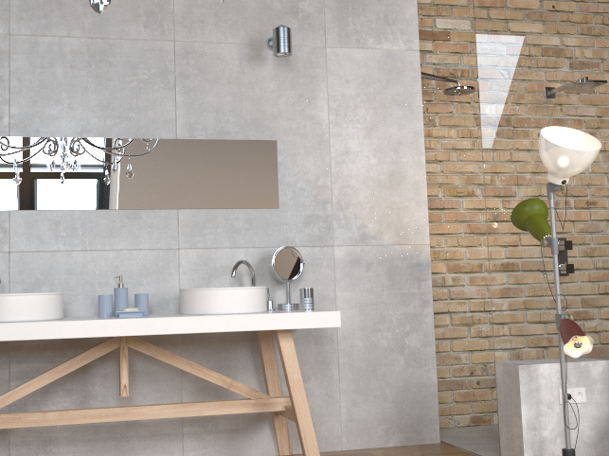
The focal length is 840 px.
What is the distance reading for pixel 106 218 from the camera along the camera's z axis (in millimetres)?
4308

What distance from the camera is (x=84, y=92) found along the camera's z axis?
4.32 m

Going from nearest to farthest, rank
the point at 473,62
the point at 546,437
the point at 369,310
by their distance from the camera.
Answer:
the point at 546,437 → the point at 369,310 → the point at 473,62

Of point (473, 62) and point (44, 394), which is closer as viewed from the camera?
point (44, 394)

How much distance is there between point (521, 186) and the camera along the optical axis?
4334 mm

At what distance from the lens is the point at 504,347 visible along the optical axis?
13.9 feet

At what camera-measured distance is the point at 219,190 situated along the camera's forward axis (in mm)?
4495

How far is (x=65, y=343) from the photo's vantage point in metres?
4.20

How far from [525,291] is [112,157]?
2.21 m

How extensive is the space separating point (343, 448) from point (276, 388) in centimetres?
52

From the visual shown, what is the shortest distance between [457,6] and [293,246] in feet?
6.84

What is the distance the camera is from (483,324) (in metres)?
5.40

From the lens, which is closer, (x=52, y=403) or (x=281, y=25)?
(x=52, y=403)

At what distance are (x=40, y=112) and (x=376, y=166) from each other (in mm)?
1872

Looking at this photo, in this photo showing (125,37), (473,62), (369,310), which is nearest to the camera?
(125,37)

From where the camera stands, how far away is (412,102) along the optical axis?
4.89 m

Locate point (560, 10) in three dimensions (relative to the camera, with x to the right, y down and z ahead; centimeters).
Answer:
(133, -114, 448)

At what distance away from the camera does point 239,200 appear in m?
4.53

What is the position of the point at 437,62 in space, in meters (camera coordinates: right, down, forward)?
(0.85, -1.06, 5.43)

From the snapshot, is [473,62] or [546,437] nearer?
[546,437]

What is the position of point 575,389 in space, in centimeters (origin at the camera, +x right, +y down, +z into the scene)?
(126, 75, 409)

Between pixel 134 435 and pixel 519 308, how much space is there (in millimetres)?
2039

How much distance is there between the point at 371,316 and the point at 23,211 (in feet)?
6.44
